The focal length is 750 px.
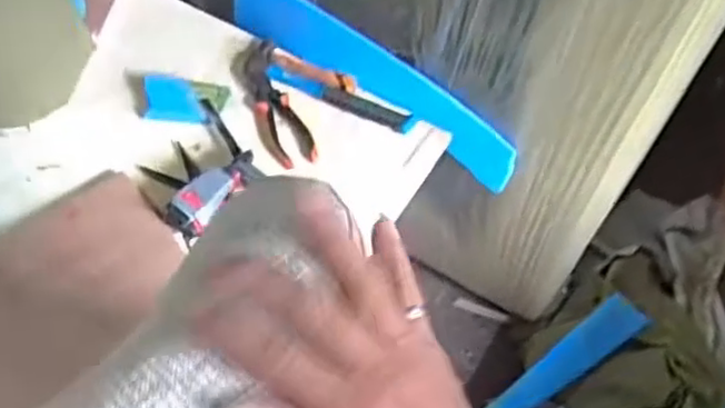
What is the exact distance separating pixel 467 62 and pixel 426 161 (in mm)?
149

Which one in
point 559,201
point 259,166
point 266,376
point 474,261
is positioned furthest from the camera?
point 474,261

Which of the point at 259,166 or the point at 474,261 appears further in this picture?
the point at 474,261

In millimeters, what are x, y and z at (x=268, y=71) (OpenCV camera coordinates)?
(-141, -198, 1131)

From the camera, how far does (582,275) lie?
1.502 meters

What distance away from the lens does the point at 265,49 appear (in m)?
1.157

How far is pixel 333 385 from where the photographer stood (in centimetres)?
30.2

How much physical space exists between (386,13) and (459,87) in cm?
14.8

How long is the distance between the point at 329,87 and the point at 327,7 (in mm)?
126

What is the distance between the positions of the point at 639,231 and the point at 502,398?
1.587ft

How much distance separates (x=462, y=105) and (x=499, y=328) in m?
0.542

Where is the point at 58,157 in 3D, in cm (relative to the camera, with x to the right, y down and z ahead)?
(-43.0, -6.6, 104.9)

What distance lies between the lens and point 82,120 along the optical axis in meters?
1.075

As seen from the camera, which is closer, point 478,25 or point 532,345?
point 478,25

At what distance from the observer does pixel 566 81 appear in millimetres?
982

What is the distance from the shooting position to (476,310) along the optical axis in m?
1.498

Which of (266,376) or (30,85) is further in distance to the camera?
(30,85)

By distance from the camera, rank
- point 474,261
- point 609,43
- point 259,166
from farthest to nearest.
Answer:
point 474,261 > point 259,166 > point 609,43

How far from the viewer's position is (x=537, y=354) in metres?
1.471

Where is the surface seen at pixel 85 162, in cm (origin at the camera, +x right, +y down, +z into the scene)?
(-39.2, -5.8, 104.8)

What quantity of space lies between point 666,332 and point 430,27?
2.498 feet

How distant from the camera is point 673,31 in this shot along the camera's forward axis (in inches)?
33.70

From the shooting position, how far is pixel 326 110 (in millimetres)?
1119
